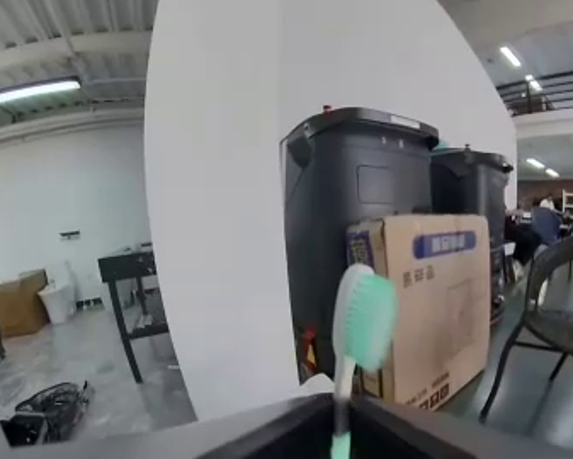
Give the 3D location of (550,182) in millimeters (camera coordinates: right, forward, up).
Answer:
(6263, 4274, 1443)

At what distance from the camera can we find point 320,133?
0.805 meters

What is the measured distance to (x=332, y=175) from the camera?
31.21 inches

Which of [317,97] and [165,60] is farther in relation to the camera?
[317,97]

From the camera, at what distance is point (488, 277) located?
0.816 m

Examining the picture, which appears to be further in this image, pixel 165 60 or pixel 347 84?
pixel 347 84

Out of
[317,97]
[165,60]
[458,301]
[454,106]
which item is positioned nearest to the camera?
[165,60]

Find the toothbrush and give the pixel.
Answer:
[359, 320]

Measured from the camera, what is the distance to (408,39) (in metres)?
1.755

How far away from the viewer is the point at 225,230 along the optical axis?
469mm

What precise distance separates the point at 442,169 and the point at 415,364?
40.42 inches

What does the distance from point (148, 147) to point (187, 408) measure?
1.485m

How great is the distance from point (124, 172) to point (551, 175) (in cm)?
859.5

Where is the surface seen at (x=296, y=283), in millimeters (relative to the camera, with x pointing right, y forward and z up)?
(35, 950, -200)

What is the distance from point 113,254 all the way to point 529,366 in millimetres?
2438

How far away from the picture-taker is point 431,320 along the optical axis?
0.654 metres

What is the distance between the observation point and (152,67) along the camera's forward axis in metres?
0.403

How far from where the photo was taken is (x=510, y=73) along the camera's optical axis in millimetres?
3836
